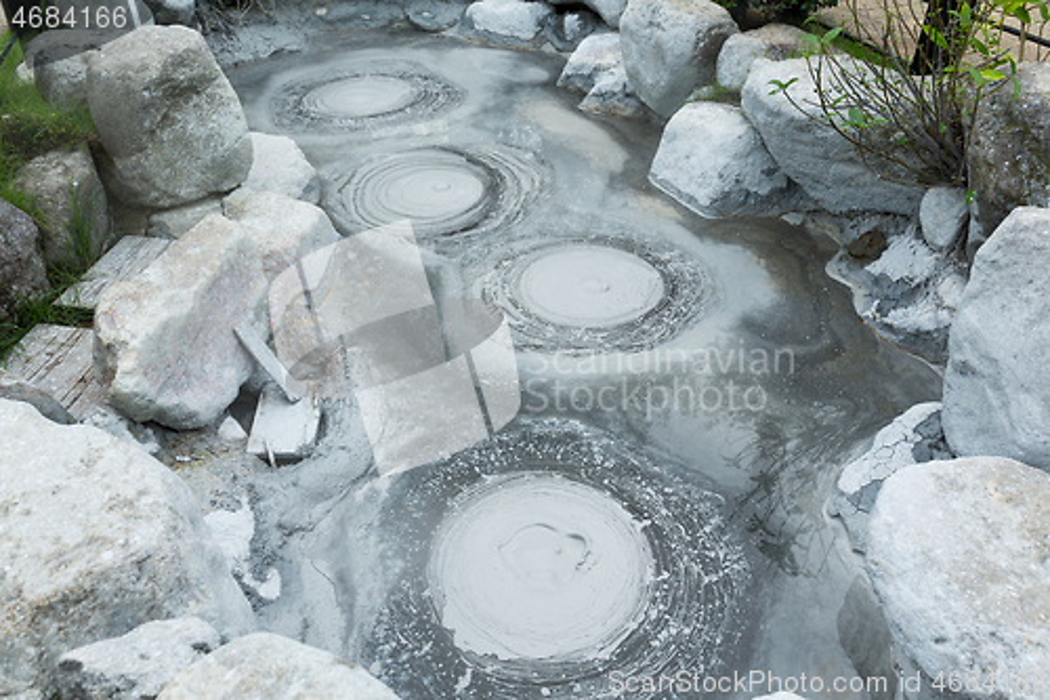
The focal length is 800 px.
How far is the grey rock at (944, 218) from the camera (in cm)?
373.6
